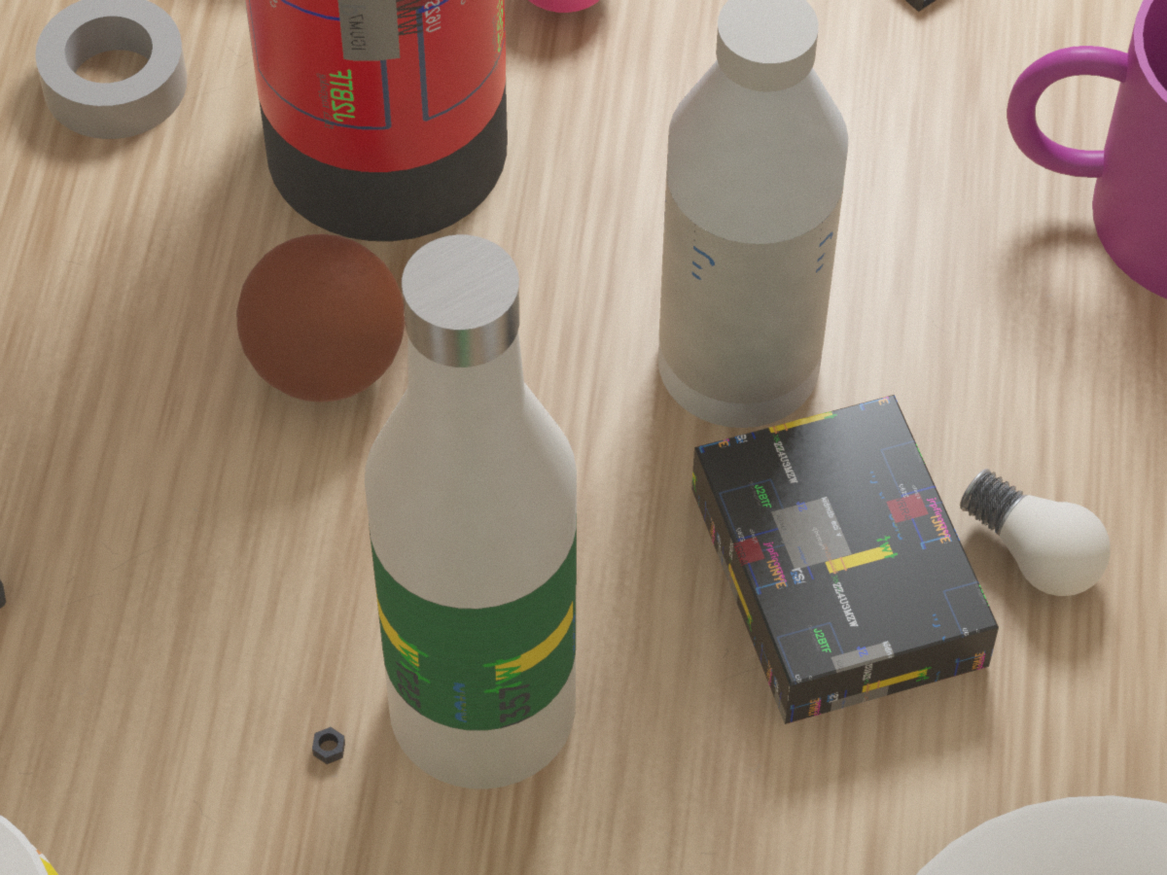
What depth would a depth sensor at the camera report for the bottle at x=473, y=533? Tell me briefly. Looks like 80.5 cm.
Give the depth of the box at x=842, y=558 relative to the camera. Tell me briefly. About 94.3 cm from the camera.
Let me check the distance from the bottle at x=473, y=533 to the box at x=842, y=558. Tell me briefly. approx 17.9 cm
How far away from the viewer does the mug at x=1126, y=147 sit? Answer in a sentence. It's about 100.0 cm away.
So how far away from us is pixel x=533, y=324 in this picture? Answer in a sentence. It's about 102.6 cm away.
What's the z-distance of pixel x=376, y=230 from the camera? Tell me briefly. 104.0 cm or so.
